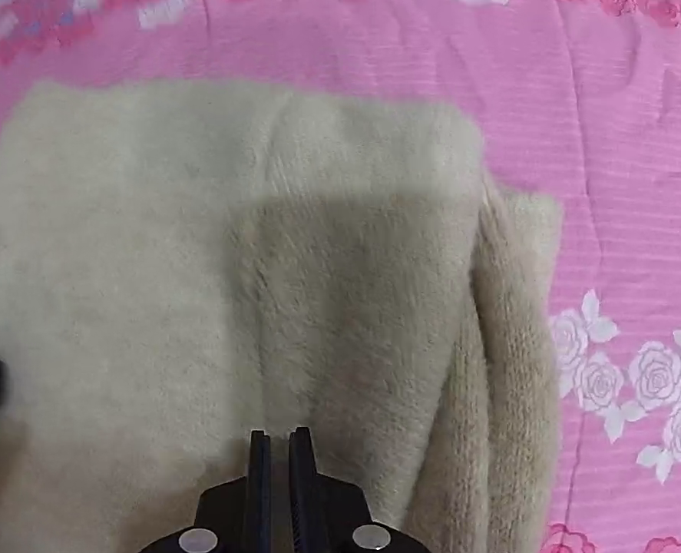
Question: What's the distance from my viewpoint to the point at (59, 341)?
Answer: 13.5 cm

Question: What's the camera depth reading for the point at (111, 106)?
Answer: 16.5 cm

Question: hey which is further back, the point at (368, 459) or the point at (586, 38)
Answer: The point at (586, 38)

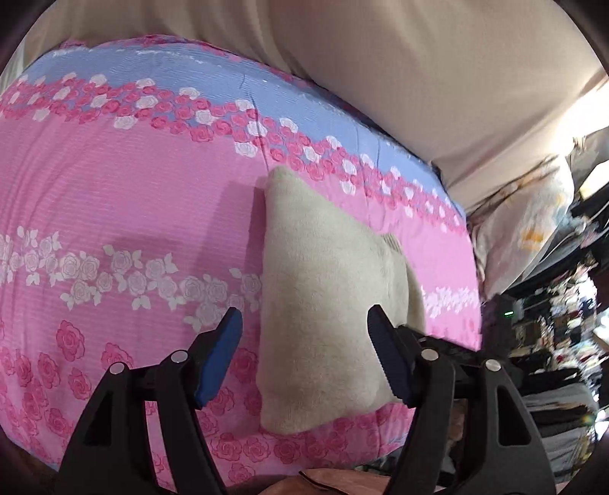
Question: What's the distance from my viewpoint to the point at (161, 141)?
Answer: 24.6 cm

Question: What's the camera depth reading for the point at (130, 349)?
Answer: 16.0 cm

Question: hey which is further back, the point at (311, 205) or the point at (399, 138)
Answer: The point at (399, 138)

